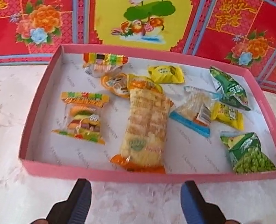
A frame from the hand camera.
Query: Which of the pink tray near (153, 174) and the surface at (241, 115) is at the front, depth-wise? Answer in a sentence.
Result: When the pink tray near (153, 174) and the surface at (241, 115) are compared by distance to the camera, the closer is the pink tray near (153, 174).
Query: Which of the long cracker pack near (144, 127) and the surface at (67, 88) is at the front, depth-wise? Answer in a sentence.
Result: When the long cracker pack near (144, 127) and the surface at (67, 88) are compared by distance to the camera, the closer is the long cracker pack near (144, 127).
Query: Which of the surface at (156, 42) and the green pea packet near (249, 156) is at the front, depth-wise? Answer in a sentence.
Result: When the surface at (156, 42) and the green pea packet near (249, 156) are compared by distance to the camera, the closer is the green pea packet near (249, 156).
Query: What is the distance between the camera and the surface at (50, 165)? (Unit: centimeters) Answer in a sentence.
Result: Measured from the camera, the surface at (50, 165) is 14.8 centimeters away.
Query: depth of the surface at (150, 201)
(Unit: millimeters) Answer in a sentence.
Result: The estimated depth of the surface at (150, 201) from the camera is 174 millimeters.
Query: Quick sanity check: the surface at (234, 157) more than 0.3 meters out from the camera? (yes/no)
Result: no
